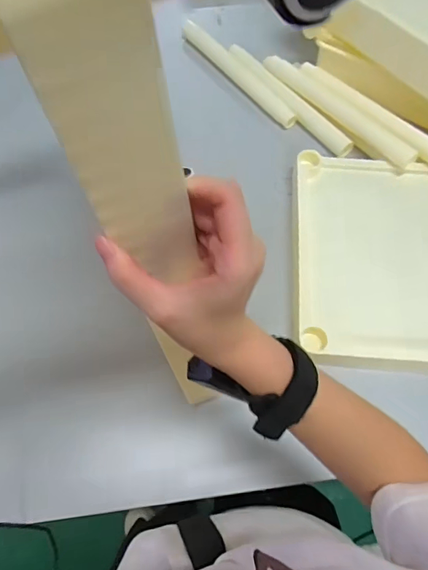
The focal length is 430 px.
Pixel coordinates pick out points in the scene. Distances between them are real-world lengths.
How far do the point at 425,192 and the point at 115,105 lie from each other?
2.171 feet

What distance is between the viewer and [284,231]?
0.67 m

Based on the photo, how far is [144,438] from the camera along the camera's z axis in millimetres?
574

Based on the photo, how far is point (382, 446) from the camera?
31.1 centimetres

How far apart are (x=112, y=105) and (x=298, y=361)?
19.3 centimetres

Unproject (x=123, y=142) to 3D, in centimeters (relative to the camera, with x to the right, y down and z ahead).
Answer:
(-3.5, -5.6, 16.9)

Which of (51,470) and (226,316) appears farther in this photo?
(51,470)

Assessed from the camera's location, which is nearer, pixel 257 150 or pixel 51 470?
pixel 51 470

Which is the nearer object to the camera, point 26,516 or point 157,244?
point 157,244

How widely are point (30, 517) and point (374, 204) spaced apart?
2.130 ft

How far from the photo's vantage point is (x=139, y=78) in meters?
0.15

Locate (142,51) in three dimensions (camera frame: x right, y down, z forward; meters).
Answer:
(-0.024, -0.078, 0.145)

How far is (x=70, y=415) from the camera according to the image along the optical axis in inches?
22.99

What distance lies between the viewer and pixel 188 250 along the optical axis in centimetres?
24.4

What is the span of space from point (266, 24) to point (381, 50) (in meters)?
0.29

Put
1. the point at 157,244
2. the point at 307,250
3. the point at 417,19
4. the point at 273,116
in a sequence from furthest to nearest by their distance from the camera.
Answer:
the point at 417,19 → the point at 273,116 → the point at 307,250 → the point at 157,244

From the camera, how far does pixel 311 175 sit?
0.67m

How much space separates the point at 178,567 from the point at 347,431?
6.80 inches

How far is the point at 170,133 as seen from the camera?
17.9cm

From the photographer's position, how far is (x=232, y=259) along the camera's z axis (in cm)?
21.2

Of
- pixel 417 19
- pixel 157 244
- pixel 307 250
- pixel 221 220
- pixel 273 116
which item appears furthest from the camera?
pixel 417 19

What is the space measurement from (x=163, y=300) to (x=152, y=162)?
0.226 feet

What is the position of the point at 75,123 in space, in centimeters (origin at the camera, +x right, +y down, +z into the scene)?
(-4.9, -5.7, 15.4)
